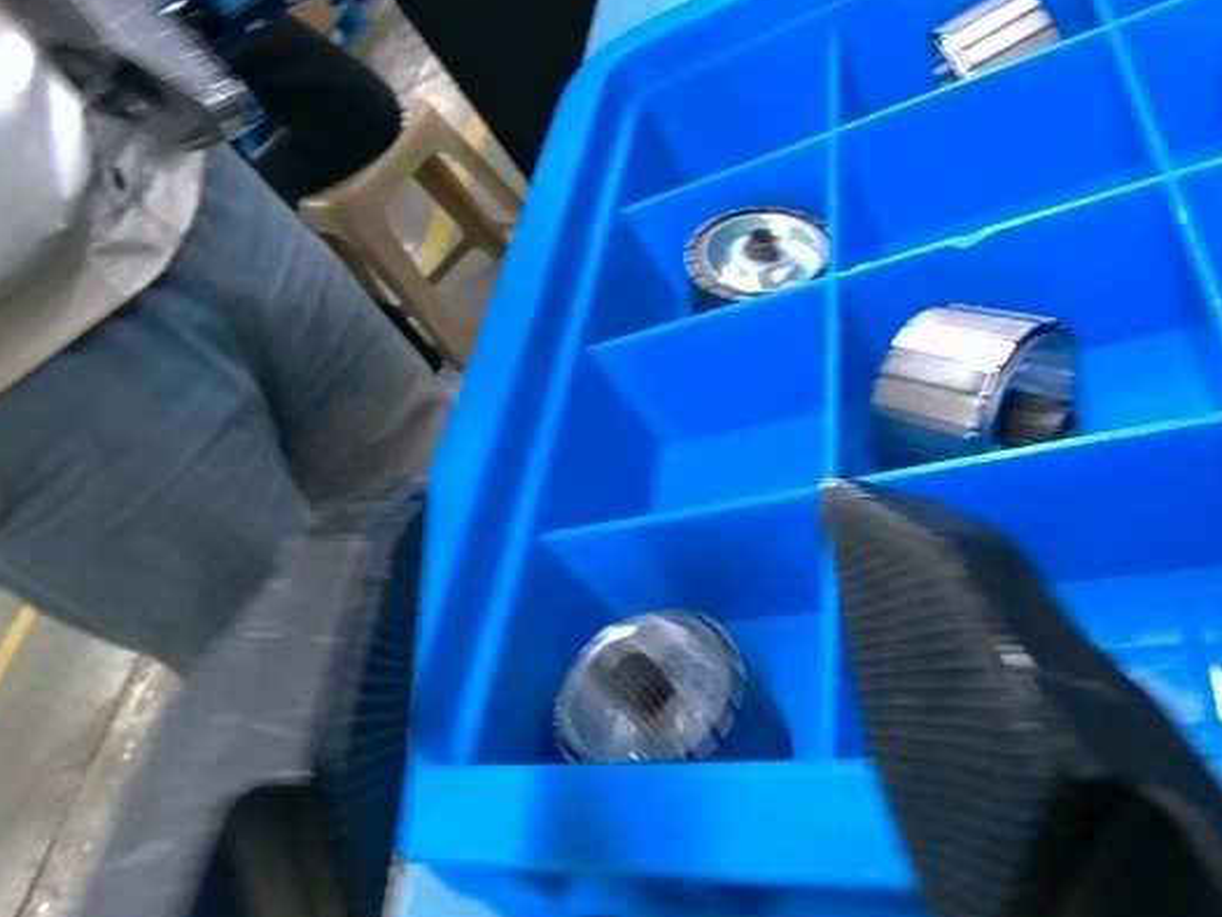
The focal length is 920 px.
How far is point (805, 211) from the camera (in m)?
0.22
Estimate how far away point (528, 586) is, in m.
0.17
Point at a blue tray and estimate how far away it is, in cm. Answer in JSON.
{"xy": [640, 451], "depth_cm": 20.7}
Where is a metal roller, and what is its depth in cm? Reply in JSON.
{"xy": [971, 381], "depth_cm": 14.9}
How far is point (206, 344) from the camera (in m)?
0.58
